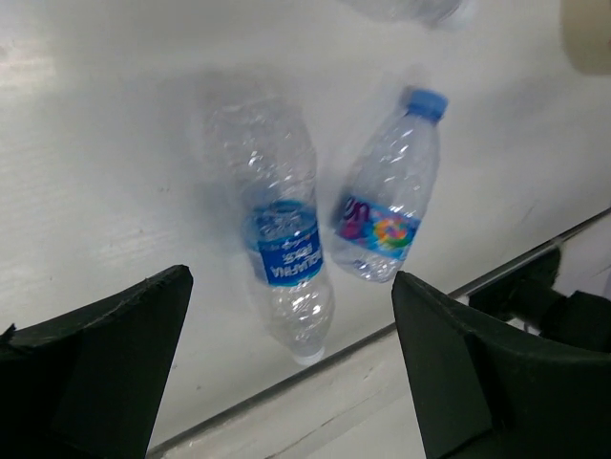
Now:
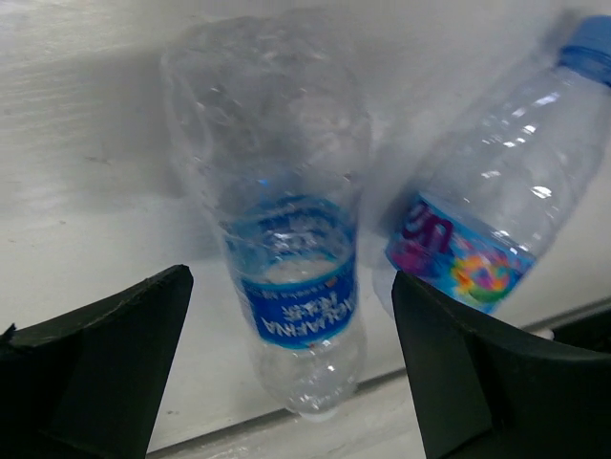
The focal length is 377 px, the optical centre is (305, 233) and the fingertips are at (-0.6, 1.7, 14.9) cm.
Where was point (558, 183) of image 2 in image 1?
[422, 177]
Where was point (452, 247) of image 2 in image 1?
[371, 217]
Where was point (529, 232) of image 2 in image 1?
[413, 205]
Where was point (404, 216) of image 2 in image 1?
[343, 209]
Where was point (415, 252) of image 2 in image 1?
[352, 225]
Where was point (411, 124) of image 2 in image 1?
[338, 154]
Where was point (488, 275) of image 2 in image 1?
[394, 229]
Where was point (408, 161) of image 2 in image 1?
[339, 176]
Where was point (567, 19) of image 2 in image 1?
[407, 90]
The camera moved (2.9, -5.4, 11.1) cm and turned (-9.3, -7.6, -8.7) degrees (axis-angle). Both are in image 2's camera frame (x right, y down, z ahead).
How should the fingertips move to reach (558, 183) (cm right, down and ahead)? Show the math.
Match in image 1: (422, 177)
Lens distortion: small
Corrected for the turn = (422, 177) rotated by (9.3, 7.6, 8.7) degrees = (498, 132)
Disparity in x = 498 - 558 = -60 px
Pixels from centre = 498 - 305 = 193 px
Depth = (focal length * move right - pixels from centre * move ahead) / disparity = (377 * 2.9 - 193 * 11.1) / (-60) = (1093.3 - 2142.3) / (-60) = -1049 / (-60) = 17.5 cm
Right of the camera ~ 11.9 cm
Down from the camera ~ -2.4 cm
Offset = (right, down, depth) - fingertips = (11.9, -2.4, 17.5) - (-0.6, 1.7, 14.9) = (12.5, -4.1, 2.6) cm
Between the fingers? no
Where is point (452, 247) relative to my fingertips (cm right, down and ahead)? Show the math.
Match in image 1: (371, 217)
Lens distortion: small
Corrected for the turn = (371, 217) rotated by (9.3, 7.6, 8.7) degrees = (432, 168)
Disparity in y = 168 - 247 = -79 px
Pixels from centre = 168 - 233 = -65 px
Depth = (focal length * move down - pixels from centre * move ahead) / disparity = (377 * (-5.4) - (-65) * 11.1) / (-79) = (-2035.8 - (-721.5)) / (-79) = -1314.3 / (-79) = 16.6 cm
Right of the camera = (x - centre x) * depth / focal length = (452 - 305) * 16.6 / 377 = 6.5 cm
Down from the camera = (y - centre y) * depth / focal length = (247 - 233) * 16.6 / 377 = 0.6 cm
Offset = (right, down, depth) - fingertips = (6.5, 0.6, 16.6) - (-0.6, 1.7, 14.9) = (7.1, -1.1, 1.7) cm
Between the fingers? no
